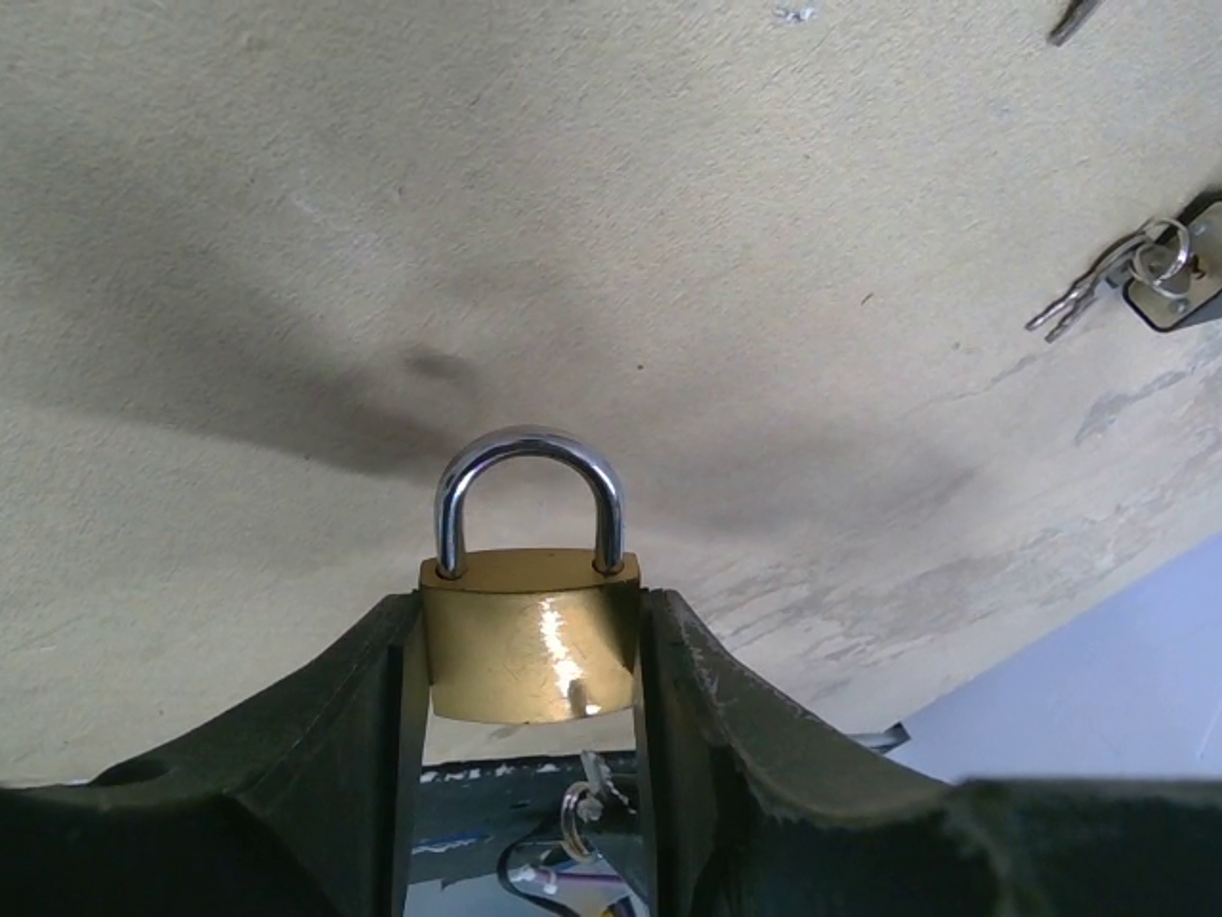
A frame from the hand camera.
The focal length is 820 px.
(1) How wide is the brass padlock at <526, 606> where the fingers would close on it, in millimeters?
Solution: About 37 millimeters, judging by the image.
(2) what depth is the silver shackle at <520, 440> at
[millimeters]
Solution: Maybe 127 millimeters.
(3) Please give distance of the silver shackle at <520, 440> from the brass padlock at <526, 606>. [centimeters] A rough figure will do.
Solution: About 3 centimeters apart.
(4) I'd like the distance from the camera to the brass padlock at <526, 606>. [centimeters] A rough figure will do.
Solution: Somewhere near 14 centimeters.
